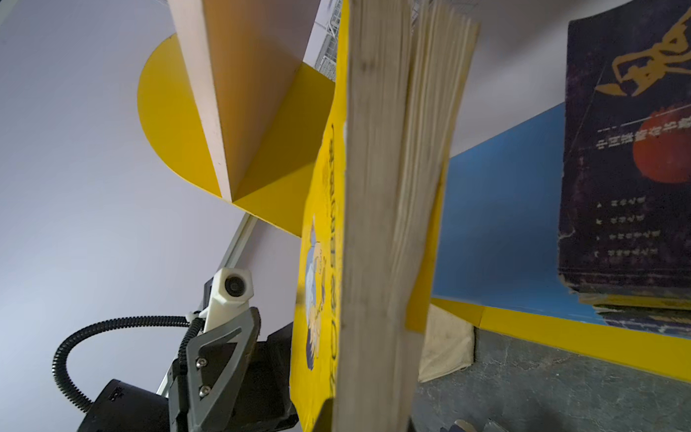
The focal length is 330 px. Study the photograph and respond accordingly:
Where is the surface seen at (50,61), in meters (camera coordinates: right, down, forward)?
(-0.564, -0.277, 0.672)

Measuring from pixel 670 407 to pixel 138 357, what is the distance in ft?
2.594

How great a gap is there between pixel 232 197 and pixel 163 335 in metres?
0.454

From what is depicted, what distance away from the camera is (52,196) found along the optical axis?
653 mm

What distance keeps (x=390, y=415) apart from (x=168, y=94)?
423mm

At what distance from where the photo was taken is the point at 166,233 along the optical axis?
27.45 inches

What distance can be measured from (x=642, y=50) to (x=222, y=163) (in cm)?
26.3

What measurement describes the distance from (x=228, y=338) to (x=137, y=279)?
0.542 metres

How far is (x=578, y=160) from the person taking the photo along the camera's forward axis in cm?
18.1

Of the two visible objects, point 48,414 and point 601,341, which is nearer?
point 601,341

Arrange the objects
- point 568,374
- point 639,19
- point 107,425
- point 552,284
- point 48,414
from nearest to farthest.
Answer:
point 639,19 < point 552,284 < point 107,425 < point 568,374 < point 48,414

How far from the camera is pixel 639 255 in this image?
146 millimetres

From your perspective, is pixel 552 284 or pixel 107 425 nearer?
pixel 552 284

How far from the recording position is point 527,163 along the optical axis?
33.6cm

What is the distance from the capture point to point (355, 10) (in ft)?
0.224

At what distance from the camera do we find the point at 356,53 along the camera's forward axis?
0.068 metres

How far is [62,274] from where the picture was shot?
0.646m

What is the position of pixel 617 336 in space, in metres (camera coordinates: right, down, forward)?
(0.266, 0.110, 0.309)

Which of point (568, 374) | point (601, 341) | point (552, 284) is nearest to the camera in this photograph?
point (552, 284)

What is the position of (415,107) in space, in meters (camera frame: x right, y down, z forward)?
(0.015, -0.021, 0.069)

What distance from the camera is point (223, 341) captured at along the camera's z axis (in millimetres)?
248

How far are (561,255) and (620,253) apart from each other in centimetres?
2.8

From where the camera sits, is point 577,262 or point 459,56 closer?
point 459,56
